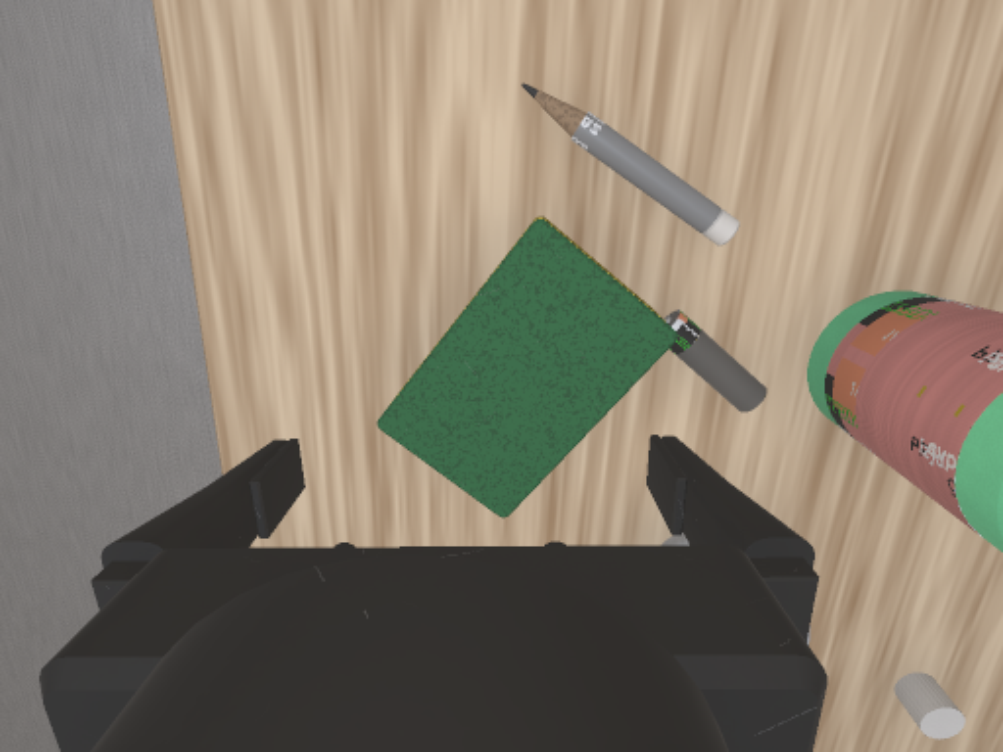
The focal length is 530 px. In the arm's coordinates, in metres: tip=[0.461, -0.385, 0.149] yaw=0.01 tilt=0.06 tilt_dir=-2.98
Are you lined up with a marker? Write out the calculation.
Marker: pixel (639, 169)
Going straight down, the gripper lands at: (492, 394)
Gap right in the image ≈ 0.053 m
Gap up in the image ≈ 0.077 m
Image right, in the arm's axes = (cos(yaw), sin(yaw)) = (cos(0.01), sin(0.01)) = (1.000, 0.010)
Image up, in the arm's axes = (-sin(yaw), cos(yaw)) = (-0.010, 1.000)
Move = gap right × image right + gap up × image up = 0.053 × (1.000, 0.010) + 0.077 × (-0.010, 1.000) = (0.052, 0.078) m
New position = tip + move = (0.461, -0.385) + (0.052, 0.078) = (0.513, -0.307) m
Length of the move = √(0.052² + 0.078²) = 0.094 m
Lined up (within 0.02 m)? 0.094 ≥ 0.02, so no
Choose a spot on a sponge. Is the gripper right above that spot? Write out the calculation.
Sponge: pixel (525, 371)
Going straight down, the gripper lands at: (492, 394)
Gap right in the image ≈ 0.012 m
Gap up in the image ≈ 0.009 m
Image right, in the arm's axes = (cos(yaw), sin(yaw)) = (cos(0.01), sin(0.01)) = (1.000, 0.010)
Image up, in the arm's axes = (-sin(yaw), cos(yaw)) = (-0.010, 1.000)
Move = gap right × image right + gap up × image up = 0.012 × (1.000, 0.010) + 0.009 × (-0.010, 1.000) = (0.012, 0.009) m
New position = tip + move = (0.461, -0.385) + (0.012, 0.009) = (0.473, -0.376) m
Length of the move = √(0.012² + 0.009²) = 0.015 m
Lined up (within 0.02 m)? 0.015 < 0.02, so yes
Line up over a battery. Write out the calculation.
Battery: pixel (716, 365)
Going straight down, the gripper lands at: (492, 394)
Gap right in the image ≈ 0.087 m
Gap up in the image ≈ 0.004 m
Image right, in the arm's axes = (cos(yaw), sin(yaw)) = (cos(0.01), sin(0.01)) = (1.000, 0.010)
Image up, in the arm's axes = (-sin(yaw), cos(yaw)) = (-0.010, 1.000)
Move = gap right × image right + gap up × image up = 0.087 × (1.000, 0.010) + 0.004 × (-0.010, 1.000) = (0.087, 0.005) m
New position = tip + move = (0.461, -0.385) + (0.087, 0.005) = (0.548, -0.380) m
Length of the move = √(0.087² + 0.005²) = 0.087 m
Already lined up (within 0.02 m)? 0.087 ≥ 0.02, so no
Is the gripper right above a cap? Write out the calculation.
Cap: pixel (929, 705)
Going straight down, the gripper lands at: (492, 394)
Gap right in the image ≈ 0.203 m
Gap up in the image ≈ -0.163 m
Image right, in the arm's axes = (cos(yaw), sin(yaw)) = (cos(0.01), sin(0.01)) = (1.000, 0.010)
Image up, in the arm's axes = (-sin(yaw), cos(yaw)) = (-0.010, 1.000)
Move = gap right × image right + gap up × image up = 0.203 × (1.000, 0.010) + (-0.163) × (-0.010, 1.000) = (0.205, -0.161) m
New position = tip + move = (0.461, -0.385) + (0.205, -0.161) = (0.666, -0.546) m
Length of the move = √(0.205² + (-0.161)²) = 0.261 m
Lined up (within 0.02 m)? 0.261 ≥ 0.02, so no
